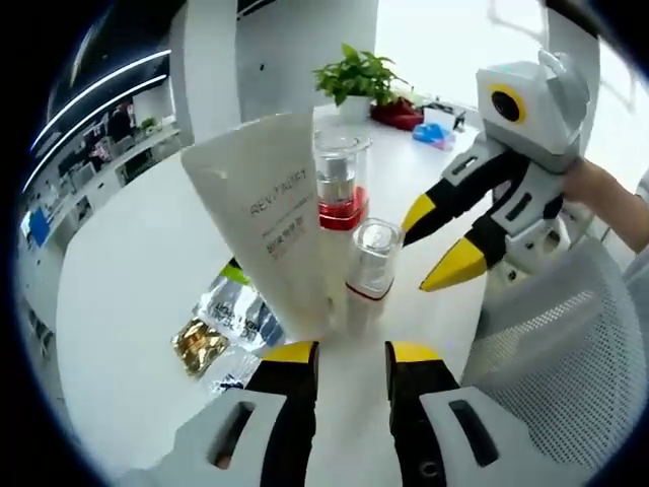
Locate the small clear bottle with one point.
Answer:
(371, 266)

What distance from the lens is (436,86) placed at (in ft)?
4.73

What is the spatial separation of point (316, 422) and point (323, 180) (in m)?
0.19

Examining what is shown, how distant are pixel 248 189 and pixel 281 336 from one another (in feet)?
0.56

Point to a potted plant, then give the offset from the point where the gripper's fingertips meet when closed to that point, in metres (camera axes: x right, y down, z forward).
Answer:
[365, 81], offset (0.076, -0.682, 0.499)

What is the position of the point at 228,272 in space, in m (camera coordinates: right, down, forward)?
(-0.149, 0.028, 0.243)

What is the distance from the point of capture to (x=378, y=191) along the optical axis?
1.277 ft

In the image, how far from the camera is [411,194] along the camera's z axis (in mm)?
388

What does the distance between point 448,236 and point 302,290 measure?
26.8cm

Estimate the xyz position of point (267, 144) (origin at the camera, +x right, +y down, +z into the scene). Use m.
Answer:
(-0.027, -0.036, 0.064)

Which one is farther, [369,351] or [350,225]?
[369,351]

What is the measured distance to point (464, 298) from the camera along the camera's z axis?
0.23 m

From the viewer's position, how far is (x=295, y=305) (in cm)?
11.5

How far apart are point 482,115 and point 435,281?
0.428 ft

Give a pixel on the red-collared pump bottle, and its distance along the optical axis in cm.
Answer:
(338, 188), 11.6 cm

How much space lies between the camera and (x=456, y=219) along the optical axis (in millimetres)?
338

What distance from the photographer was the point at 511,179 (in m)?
0.13

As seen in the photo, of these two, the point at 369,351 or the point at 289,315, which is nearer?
the point at 289,315

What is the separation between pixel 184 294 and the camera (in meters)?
0.22

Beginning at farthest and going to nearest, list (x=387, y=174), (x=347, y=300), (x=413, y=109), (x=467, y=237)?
1. (x=413, y=109)
2. (x=387, y=174)
3. (x=347, y=300)
4. (x=467, y=237)

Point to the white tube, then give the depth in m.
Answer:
(272, 228), 0.079 m
